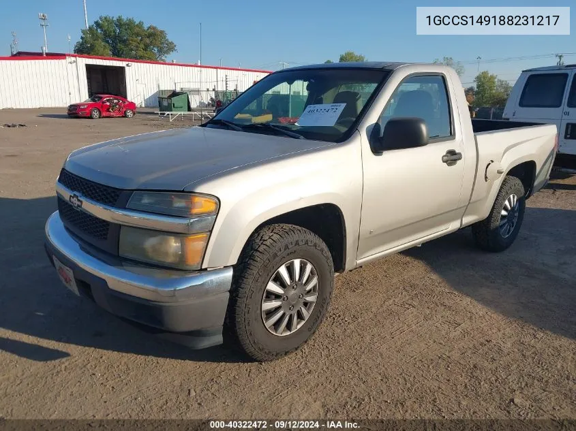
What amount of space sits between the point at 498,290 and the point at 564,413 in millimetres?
1674

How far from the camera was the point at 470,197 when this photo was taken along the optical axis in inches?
166

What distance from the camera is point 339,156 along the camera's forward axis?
3.01 metres

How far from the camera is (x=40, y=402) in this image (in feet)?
8.38

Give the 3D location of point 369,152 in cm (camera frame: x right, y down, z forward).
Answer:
(56, -44, 320)

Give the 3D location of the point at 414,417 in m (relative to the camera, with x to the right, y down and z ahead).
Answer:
(0.68, 1.09, 2.48)

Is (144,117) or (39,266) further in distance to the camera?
(144,117)

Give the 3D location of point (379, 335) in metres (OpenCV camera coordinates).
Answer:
(0.66, 0.86, 3.31)

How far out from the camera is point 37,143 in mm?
14891

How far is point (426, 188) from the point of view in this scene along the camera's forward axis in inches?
143

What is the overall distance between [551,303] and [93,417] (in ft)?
11.7

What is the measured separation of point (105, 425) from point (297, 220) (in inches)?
64.9

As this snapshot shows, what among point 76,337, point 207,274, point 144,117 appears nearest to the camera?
point 207,274

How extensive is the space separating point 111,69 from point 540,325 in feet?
166

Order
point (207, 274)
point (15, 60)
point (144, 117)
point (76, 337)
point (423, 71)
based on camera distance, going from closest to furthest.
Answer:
point (207, 274) < point (76, 337) < point (423, 71) < point (144, 117) < point (15, 60)

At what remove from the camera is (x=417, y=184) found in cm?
354

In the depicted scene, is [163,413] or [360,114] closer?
[163,413]

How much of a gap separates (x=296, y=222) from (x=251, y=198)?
0.67m

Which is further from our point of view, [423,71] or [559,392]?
[423,71]

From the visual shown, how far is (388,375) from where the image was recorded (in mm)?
2838

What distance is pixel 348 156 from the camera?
3.07 m

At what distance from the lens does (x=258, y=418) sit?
2.47 m

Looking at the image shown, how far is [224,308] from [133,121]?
90.1 ft
